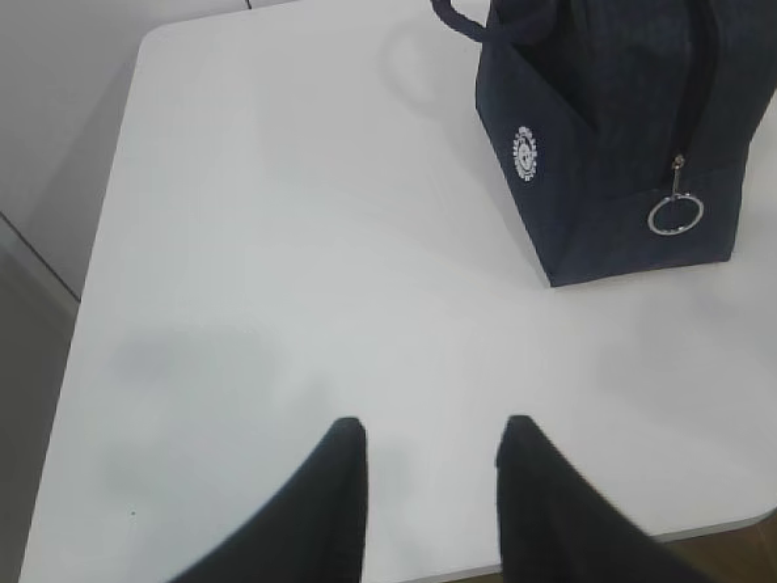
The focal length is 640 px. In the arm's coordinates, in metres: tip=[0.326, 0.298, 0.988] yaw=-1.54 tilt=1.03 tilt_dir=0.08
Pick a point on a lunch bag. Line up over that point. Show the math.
Lunch bag: at (615, 131)
Spot straight below the gripper: below the image
Error right in the image: about 0.087 m
Error up in the image: about 0.223 m
Image right, in the arm's axes = (cos(yaw), sin(yaw)) = (cos(-1.54), sin(-1.54)) = (0.031, -1.000)
Image up, in the arm's axes = (-sin(yaw), cos(yaw)) = (1.000, 0.031)
Move = error right * image right + error up * image up = 0.087 * (0.031, -1.000) + 0.223 * (1.000, 0.031) = (0.226, -0.080) m
Goal = tip + move = (0.326, 0.298) + (0.226, -0.080) = (0.552, 0.218) m
Distance to move = sqrt(0.226^2 + (-0.080)^2) = 0.240 m
Lined up already (within 0.02 m)? 0.240 >= 0.02, so no
